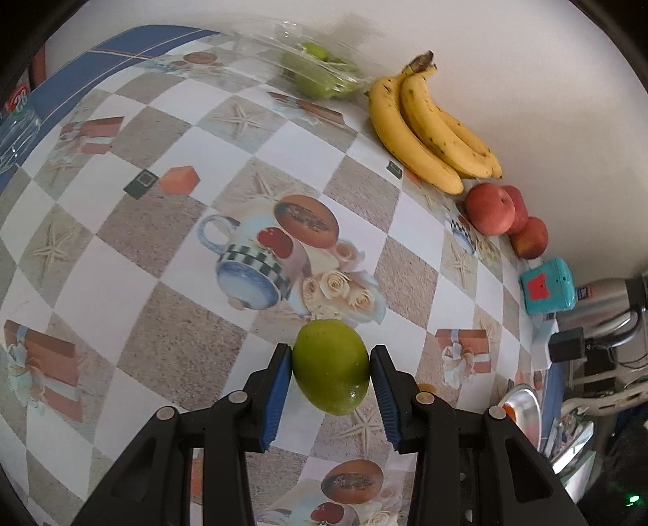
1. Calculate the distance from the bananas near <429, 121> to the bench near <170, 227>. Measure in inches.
It's about 10.6 inches.
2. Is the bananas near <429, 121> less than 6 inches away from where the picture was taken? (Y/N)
N
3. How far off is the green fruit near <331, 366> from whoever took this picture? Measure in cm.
About 10.5 centimeters from the camera.
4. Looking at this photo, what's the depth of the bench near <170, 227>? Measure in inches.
Approximately 5.4 inches.
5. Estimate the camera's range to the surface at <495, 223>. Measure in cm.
25.8 centimeters.
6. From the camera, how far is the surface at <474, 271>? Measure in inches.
Looks like 10.1 inches.
